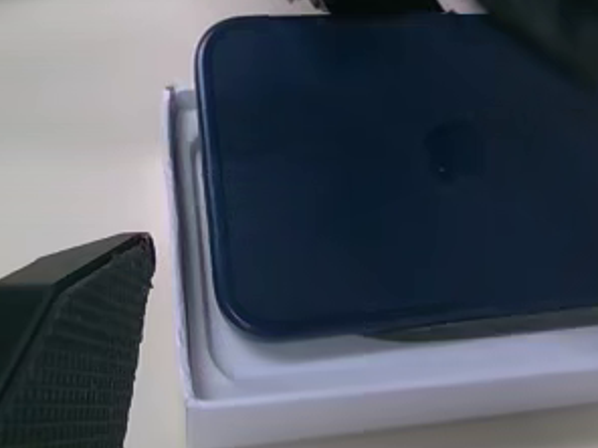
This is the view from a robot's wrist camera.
Query: I'd like to know which is nearer the camera: point column 69, row 354 or the phone at column 465, row 168. Reply in plain English.
Result: Point column 69, row 354 sits closer.
Query: I'd like to know which is nearer the camera: point column 247, row 386 or point column 295, row 49. Reply in plain English.
Result: Point column 247, row 386 sits closer.
Query: I'd like to know which is nearer the camera: point column 578, row 352 or point column 162, row 198. Reply in plain English.
Result: Point column 578, row 352 sits closer.
Query: Check whether the distance from the camera to point column 180, row 116 is below 47 centimetres.
Result: Yes
Query: Range to point column 386, row 152, in cm? Reply in plain English.
Result: I'd estimate 17.8 centimetres.
Query: Next, the distance between the phone at column 465, row 168 and point column 247, row 386. [cm] Reply in plain English.
Result: Estimated: 6.8 centimetres.
Query: Between point column 295, row 49 and point column 386, row 152, how far is it, in cm? Reply in plain English.
Result: That's roughly 3.3 centimetres.
